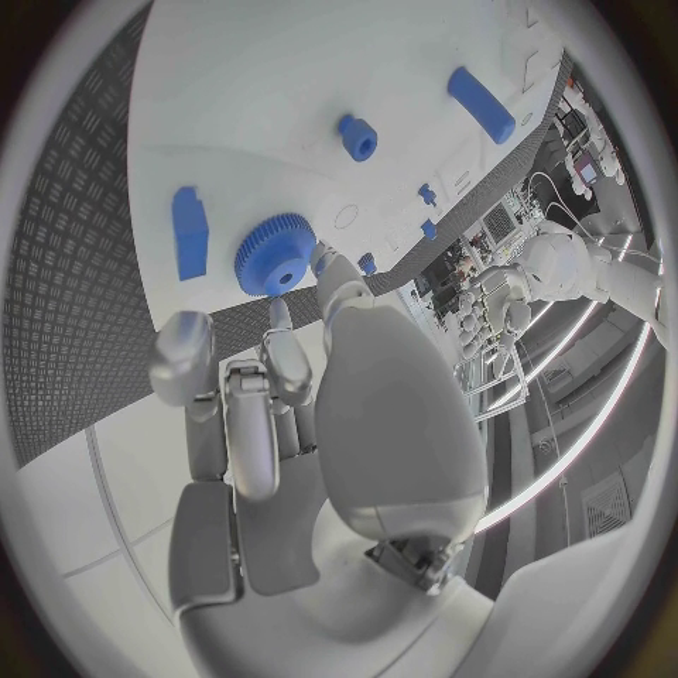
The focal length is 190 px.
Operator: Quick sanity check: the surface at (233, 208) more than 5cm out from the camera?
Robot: Yep.
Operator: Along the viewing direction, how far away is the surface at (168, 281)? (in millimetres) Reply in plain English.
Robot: Measured from the camera, the surface at (168, 281) is 82mm away.
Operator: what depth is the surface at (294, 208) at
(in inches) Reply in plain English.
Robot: Seen from the camera, the surface at (294, 208) lies at a depth of 4.2in.
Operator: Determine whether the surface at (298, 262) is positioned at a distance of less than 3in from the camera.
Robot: Nope.
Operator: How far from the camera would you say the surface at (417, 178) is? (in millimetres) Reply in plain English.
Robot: Seen from the camera, the surface at (417, 178) lies at a depth of 147mm.
